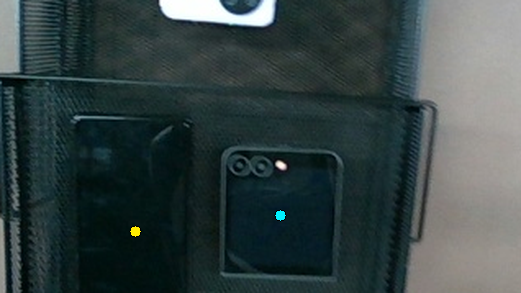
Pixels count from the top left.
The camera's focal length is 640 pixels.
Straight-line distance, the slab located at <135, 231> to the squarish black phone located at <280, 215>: 9 cm.
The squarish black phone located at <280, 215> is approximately 7 cm in width.
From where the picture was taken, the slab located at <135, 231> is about 39 cm away.
